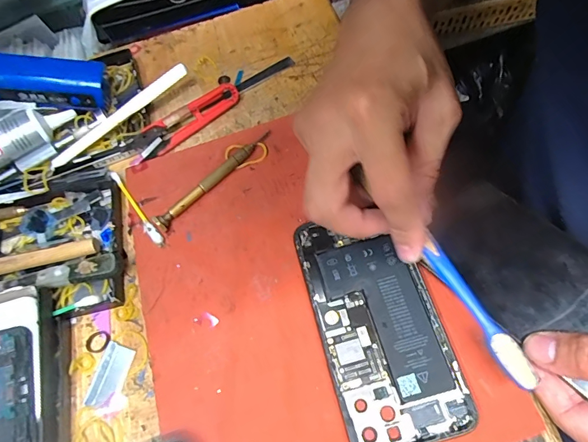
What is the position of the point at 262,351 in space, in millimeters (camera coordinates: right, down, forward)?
(-20, 80, 250)

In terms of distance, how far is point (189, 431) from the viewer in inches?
9.18

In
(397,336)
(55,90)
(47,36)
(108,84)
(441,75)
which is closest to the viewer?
(441,75)

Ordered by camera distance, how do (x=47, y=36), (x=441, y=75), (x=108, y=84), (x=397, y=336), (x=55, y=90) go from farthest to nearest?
(x=47, y=36)
(x=108, y=84)
(x=55, y=90)
(x=397, y=336)
(x=441, y=75)

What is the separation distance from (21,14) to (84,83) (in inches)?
13.86

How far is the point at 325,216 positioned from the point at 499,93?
68.8cm

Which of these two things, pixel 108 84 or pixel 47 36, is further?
pixel 47 36

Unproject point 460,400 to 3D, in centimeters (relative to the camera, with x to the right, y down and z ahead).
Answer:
(9.1, 9.8, 22.1)

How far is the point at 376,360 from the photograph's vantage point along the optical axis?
23.5 cm

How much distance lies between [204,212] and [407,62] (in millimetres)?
169

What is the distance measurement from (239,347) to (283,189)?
11.3 centimetres

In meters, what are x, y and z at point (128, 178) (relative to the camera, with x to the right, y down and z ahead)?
(-0.128, -0.033, 0.313)

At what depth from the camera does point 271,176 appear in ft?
0.988

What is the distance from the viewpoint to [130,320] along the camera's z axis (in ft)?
0.889

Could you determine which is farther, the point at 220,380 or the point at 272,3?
the point at 272,3

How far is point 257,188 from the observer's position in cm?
29.8

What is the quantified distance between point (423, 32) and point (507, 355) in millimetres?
177

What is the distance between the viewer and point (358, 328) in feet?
0.798

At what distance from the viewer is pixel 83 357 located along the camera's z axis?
0.261m

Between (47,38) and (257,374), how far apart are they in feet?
1.707

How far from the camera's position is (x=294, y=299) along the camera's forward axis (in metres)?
0.261

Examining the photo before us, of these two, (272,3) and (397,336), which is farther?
(272,3)

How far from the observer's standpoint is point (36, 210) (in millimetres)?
299
